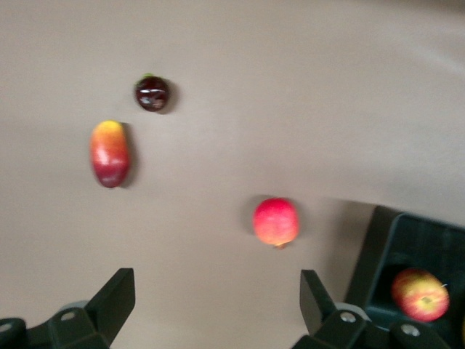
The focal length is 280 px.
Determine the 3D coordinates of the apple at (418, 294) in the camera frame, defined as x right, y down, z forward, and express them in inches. (11.2, 7.1, 17.0)
